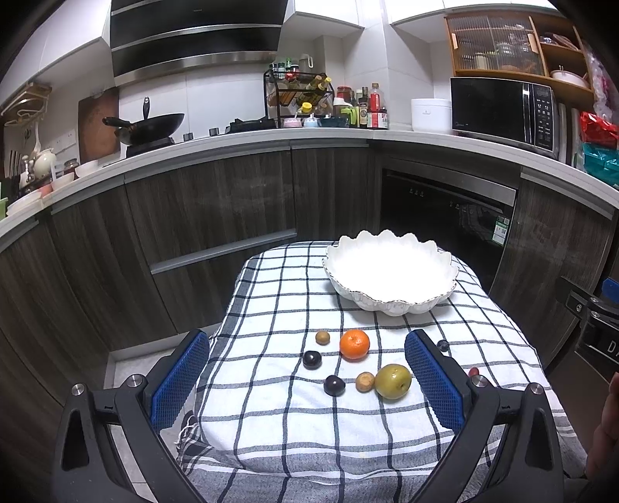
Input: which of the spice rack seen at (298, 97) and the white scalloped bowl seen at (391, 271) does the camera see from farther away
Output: spice rack
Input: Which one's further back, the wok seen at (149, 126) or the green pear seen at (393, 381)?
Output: wok
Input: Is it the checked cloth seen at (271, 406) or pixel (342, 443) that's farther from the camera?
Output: checked cloth seen at (271, 406)
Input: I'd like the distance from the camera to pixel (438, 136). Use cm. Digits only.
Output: 60.2
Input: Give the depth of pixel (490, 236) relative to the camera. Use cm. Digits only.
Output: 57.2
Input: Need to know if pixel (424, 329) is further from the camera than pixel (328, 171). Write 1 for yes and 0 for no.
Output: 0
